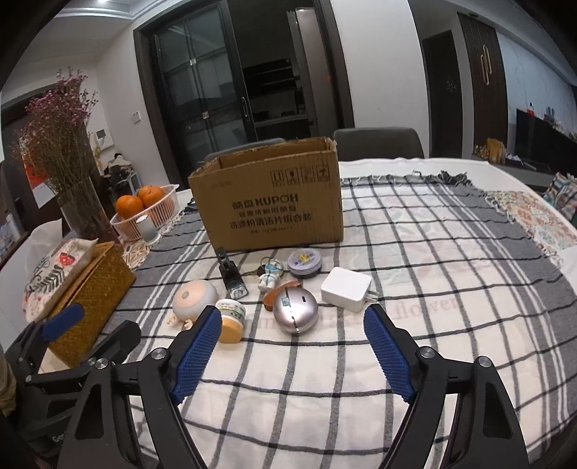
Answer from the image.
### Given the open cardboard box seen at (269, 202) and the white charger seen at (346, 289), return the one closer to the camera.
the white charger

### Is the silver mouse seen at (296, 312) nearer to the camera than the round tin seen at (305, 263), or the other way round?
the silver mouse

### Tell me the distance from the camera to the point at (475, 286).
approx. 0.226 meters

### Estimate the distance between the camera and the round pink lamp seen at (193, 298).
approx. 0.272 meters

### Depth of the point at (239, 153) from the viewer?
approx. 0.418 meters

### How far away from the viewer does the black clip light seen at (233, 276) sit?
approx. 0.309 meters

